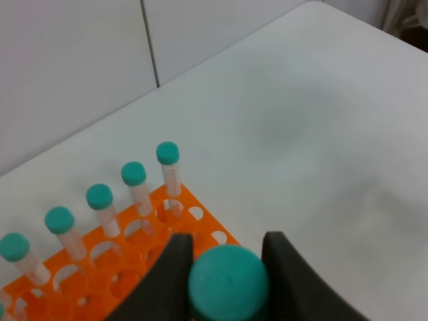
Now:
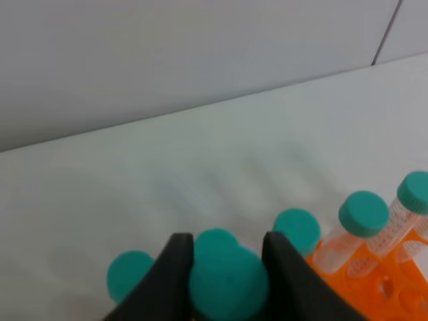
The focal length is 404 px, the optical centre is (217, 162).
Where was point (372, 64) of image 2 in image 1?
[158, 86]
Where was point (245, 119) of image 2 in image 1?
[66, 158]
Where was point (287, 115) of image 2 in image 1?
[98, 145]
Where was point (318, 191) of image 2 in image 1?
[126, 192]
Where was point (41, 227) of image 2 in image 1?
out of view
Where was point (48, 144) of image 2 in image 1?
out of view
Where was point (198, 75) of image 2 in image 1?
[16, 139]
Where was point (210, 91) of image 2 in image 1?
[33, 146]
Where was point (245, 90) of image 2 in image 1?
[63, 136]
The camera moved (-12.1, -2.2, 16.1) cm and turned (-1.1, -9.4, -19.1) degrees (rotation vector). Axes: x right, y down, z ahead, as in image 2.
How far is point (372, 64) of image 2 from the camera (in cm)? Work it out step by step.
Same point in image 1: (158, 86)
Lens distortion: small
With the camera's turn undone = (158, 86) rotated by (1.1, 9.4, 19.1) degrees = (253, 74)
Disparity in x = 253 - 372 = -119 px
Pixels from centre = 253 - 217 = 36 px
Depth = (focal length × move right - pixels from centre × move ahead) / disparity = (404 × (-12.1) - 36 × 16.1) / (-119) = (-4888.4 - 579.6) / (-119) = -5468 / (-119) = 45.9 cm
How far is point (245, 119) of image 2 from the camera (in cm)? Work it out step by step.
Same point in image 1: (66, 158)
Lens distortion: small
With the camera's turn undone = (66, 158) rotated by (1.1, 9.4, 19.1) degrees = (147, 114)
Disparity in x = 147 - 245 = -98 px
Pixels from centre = 147 - 217 = -70 px
Depth = (focal length × move right - pixels from centre × move ahead) / disparity = (404 × (-12.1) - (-70) × 16.1) / (-98) = (-4888.4 - (-1127)) / (-98) = -3761.4 / (-98) = 38.4 cm
